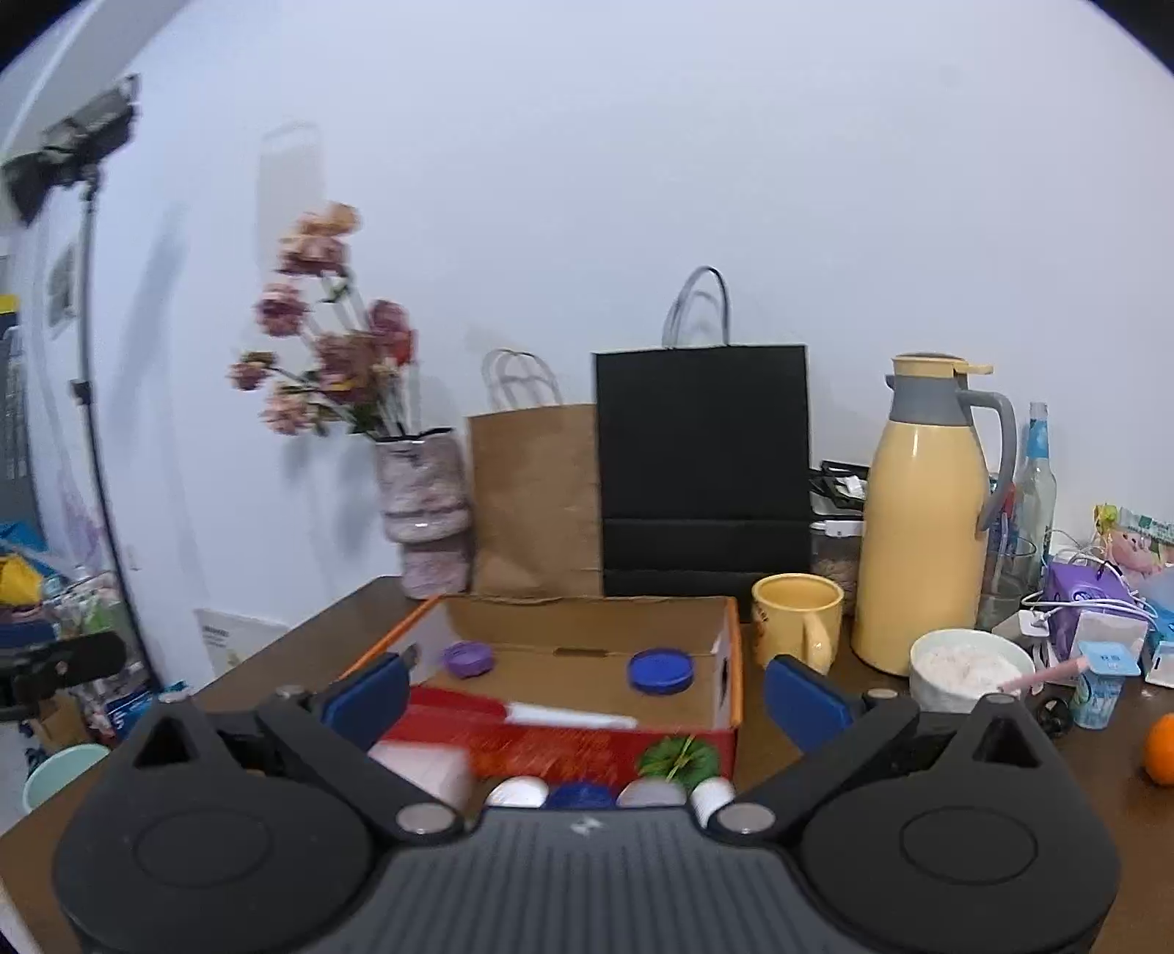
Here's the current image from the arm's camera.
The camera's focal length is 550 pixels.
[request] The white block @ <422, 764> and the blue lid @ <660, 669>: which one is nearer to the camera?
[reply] The white block.
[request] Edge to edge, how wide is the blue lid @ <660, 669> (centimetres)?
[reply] The blue lid @ <660, 669>: about 6.7 cm.
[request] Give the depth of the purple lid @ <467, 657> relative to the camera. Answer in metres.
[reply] Looks like 0.561 m.
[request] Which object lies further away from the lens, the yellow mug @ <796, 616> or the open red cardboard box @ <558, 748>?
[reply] The yellow mug, it's more distant.
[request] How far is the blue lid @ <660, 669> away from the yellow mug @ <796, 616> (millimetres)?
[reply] ~141 mm
